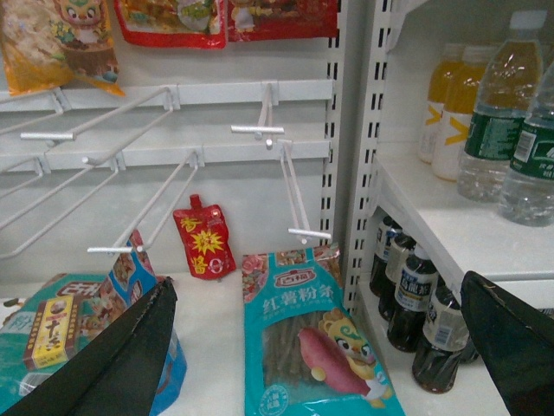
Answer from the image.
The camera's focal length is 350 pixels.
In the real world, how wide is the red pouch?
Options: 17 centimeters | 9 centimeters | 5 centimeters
9 centimeters
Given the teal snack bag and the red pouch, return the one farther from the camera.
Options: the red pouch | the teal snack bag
the red pouch
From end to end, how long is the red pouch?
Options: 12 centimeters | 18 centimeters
18 centimeters
